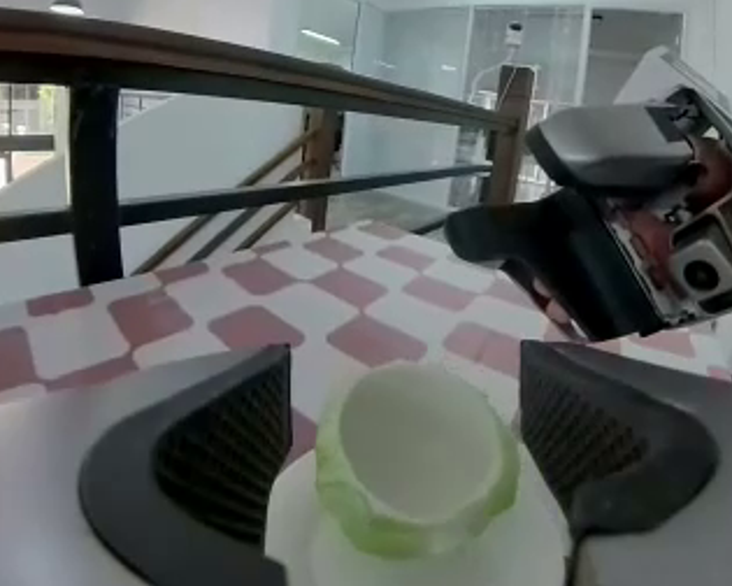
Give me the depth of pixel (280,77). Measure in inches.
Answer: around 19.1 inches
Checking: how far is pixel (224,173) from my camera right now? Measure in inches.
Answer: around 79.8 inches
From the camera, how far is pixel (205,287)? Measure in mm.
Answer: around 398 millimetres
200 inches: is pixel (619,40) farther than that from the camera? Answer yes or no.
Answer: no
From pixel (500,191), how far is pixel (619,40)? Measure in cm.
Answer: around 290.3 centimetres
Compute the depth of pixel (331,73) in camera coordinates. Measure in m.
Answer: around 0.560 metres
